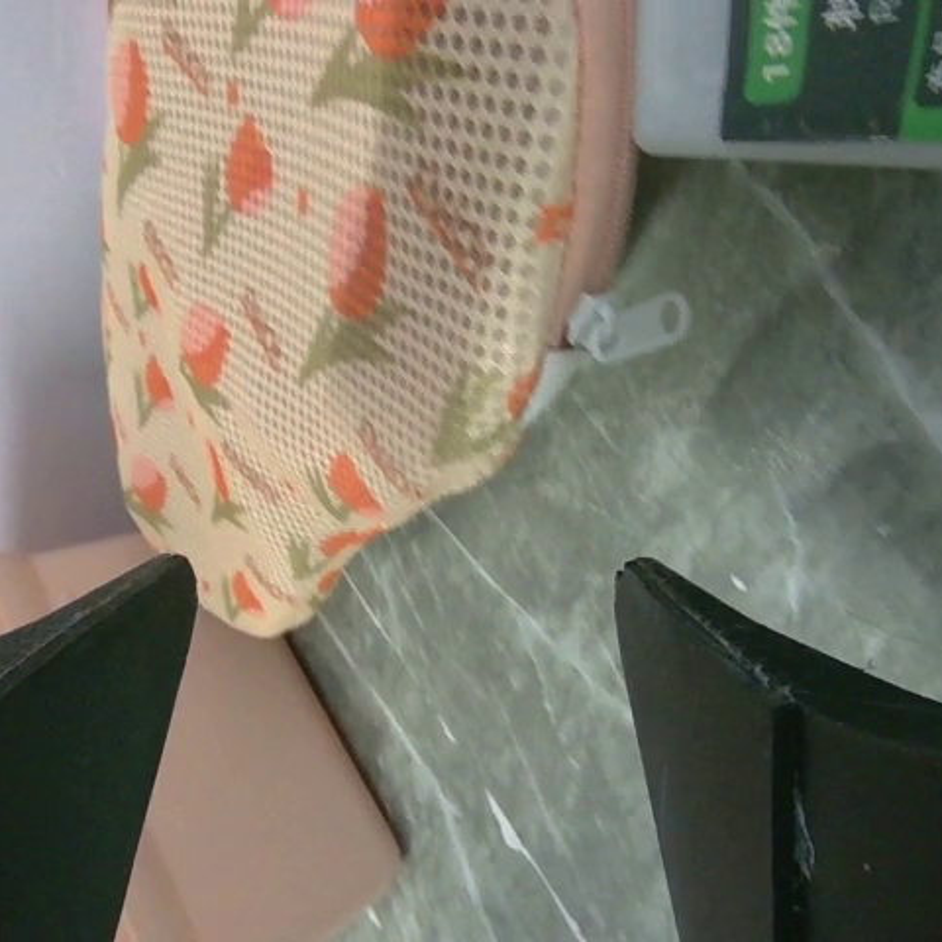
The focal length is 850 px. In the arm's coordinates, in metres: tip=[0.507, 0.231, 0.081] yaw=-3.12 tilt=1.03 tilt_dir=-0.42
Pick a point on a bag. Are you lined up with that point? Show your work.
Bag: pixel (371, 152)
Where the gripper would land if lowered vertically: (662, 475)
Error right in the picture ≈ -0.025 m
Error up in the picture ≈ 0.067 m
Picture right, in the arm's axes = (cos(yaw), sin(yaw)) = (cos(-3.12), sin(-3.12)) = (-1.000, -0.022)
Picture up, in the arm's axes = (-sin(yaw), cos(yaw)) = (0.022, -1.000)
Move = error right * picture right + error up * picture up = -0.025 * (-1.000, -0.022) + 0.067 * (0.022, -1.000) = (0.026, -0.066) m
Goal = tip + move = (0.507, 0.231) + (0.026, -0.066) = (0.533, 0.165) m
Length of the move = sqrt(0.026^2 + (-0.066)^2) = 0.071 m
Lined up (within 0.02 m)? 0.071 >= 0.02, so no
